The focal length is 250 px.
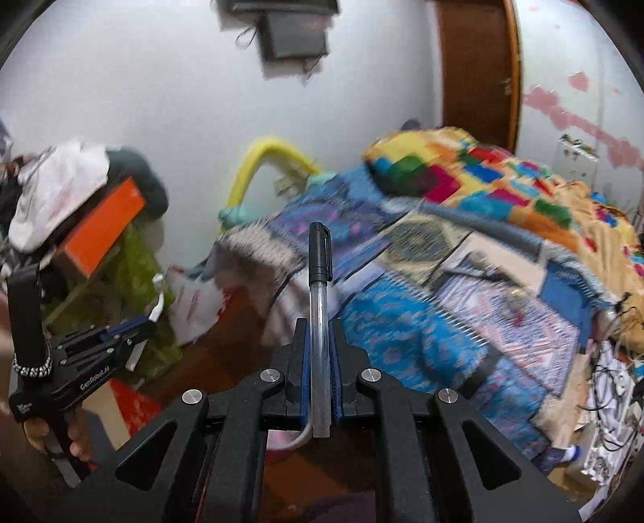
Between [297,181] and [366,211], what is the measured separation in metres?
0.886

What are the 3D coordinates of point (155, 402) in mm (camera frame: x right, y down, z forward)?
(-571, 489, 656)

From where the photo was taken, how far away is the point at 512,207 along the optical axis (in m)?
0.487

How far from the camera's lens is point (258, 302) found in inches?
21.35

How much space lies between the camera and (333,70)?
1161 millimetres

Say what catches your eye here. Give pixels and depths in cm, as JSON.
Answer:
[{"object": "black cap", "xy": [319, 282], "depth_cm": 14.0}, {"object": "colourful quilt", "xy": [483, 181], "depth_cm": 65.3}, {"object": "blue patterned blanket", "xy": [423, 322], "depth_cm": 36.5}]

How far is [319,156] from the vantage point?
142.8 centimetres

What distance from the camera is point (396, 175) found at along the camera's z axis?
29.84 inches

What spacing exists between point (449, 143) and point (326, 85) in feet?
2.704

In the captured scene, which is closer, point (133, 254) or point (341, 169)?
point (133, 254)

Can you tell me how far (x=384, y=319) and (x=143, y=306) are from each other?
64.2cm

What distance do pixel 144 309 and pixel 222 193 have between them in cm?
70.0

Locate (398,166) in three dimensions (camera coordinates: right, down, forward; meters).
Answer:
(0.281, -0.333, 0.753)

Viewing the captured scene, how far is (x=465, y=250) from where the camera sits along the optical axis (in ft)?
1.525

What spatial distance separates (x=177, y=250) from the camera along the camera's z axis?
105.8 centimetres

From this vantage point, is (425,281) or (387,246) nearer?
(425,281)

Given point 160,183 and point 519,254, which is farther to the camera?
point 160,183

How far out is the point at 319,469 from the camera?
21.37 inches
